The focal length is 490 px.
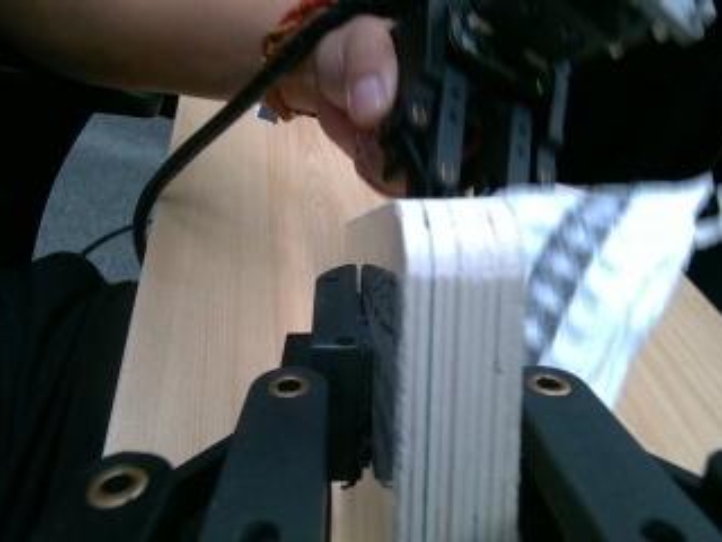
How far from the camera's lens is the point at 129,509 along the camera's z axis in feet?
0.176

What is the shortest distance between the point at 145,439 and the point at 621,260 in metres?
0.208

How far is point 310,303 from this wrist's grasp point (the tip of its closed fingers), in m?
0.217

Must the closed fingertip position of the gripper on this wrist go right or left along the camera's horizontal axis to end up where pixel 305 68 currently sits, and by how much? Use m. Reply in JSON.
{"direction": "left", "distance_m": 0.033}

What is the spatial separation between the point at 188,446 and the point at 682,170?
1572 millimetres

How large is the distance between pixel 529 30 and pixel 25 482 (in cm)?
30.0

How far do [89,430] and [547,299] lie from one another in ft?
0.853

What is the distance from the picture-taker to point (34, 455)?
0.816ft

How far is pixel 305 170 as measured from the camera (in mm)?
447

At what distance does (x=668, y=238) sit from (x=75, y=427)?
0.981 ft

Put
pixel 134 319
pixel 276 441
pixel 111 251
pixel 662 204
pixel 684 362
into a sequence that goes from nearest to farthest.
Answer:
pixel 276 441
pixel 662 204
pixel 134 319
pixel 684 362
pixel 111 251

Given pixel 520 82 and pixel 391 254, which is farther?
pixel 520 82

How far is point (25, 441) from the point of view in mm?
245

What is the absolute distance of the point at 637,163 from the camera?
4.538ft

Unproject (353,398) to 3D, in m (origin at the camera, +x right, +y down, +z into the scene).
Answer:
(-0.001, 0.021, 0.079)

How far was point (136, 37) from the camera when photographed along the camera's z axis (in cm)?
28.5

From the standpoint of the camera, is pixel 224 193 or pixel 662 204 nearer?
pixel 662 204

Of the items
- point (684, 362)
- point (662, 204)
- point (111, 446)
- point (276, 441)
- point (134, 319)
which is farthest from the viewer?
point (684, 362)

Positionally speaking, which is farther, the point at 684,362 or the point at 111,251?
the point at 111,251

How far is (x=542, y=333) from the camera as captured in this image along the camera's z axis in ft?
0.458

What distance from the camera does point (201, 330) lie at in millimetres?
278

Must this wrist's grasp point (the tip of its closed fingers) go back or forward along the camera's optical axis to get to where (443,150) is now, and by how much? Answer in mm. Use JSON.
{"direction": "forward", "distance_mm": 51}

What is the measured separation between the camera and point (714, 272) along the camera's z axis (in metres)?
1.440

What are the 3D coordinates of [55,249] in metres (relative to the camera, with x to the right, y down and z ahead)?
(-0.655, -0.046, 1.026)

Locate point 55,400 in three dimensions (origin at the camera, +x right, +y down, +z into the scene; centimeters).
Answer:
(-17.5, 7.4, 27.4)

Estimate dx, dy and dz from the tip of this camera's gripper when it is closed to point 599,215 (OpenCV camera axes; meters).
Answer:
(0.065, -0.023, 0.035)

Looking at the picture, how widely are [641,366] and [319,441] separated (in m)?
0.436
